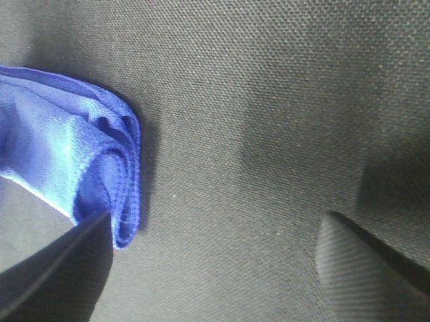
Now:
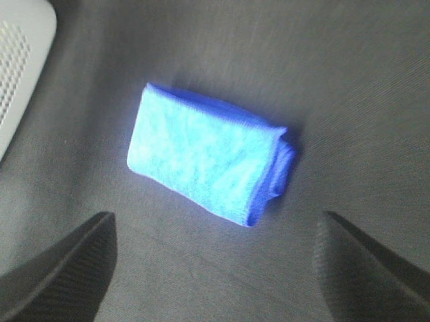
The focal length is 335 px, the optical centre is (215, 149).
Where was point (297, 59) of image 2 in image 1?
out of view
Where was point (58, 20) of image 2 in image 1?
out of view
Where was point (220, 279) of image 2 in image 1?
out of view
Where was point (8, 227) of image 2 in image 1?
out of view
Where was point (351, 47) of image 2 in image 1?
out of view
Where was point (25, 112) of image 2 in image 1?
out of view
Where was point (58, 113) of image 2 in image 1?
out of view
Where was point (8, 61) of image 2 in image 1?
out of view
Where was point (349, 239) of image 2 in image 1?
on the gripper
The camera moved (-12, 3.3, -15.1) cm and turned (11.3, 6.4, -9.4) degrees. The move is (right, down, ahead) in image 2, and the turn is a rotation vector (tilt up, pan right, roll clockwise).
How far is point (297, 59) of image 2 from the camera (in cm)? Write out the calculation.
Same point in image 1: out of view, so can't triangulate
Depth ~ 32.1 cm
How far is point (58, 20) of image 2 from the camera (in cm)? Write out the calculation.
Same point in image 1: out of view, so can't triangulate
Depth ~ 47.1 cm
